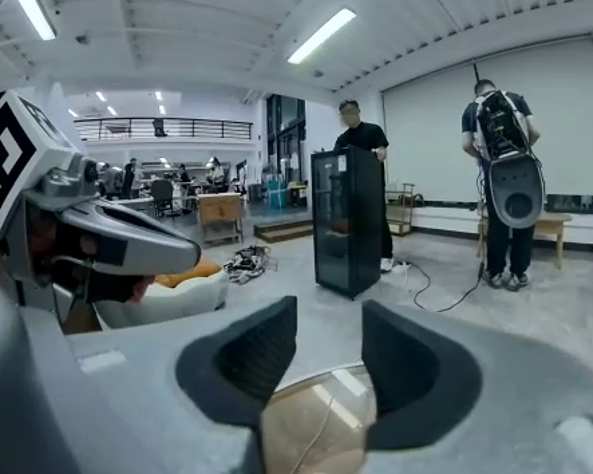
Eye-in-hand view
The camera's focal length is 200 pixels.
If I'm looking through this camera, how far away is pixel (233,52)?
[1] 2.36m
[2] 1.10m
[3] 0.24m
[4] 0.51m
Answer: [1]
Determine whether pixel (252,281) or pixel (459,281) is closer to the camera.
[1] pixel (459,281)
[2] pixel (252,281)
Answer: [1]
Where along the depth axis is pixel (196,31), counting from the camera?
[1] 1.75m
[2] 3.59m
Answer: [1]
In three-dimensional space, how far apart are pixel (233,52) and pixel (449,271)?
[1] 1.98m
[2] 0.94m
[3] 4.14m
Answer: [3]
Which is further into the scene, pixel (415,85) or pixel (295,271)?
[1] pixel (415,85)
[2] pixel (295,271)
Answer: [1]
Compute the depth of pixel (449,271) in camera coordinates.
[1] 1.60m
[2] 0.84m
Answer: [1]
Give me the direct distance from pixel (459,281) to pixel (196,31).
[1] 4.19m
[2] 2.32m
Answer: [1]
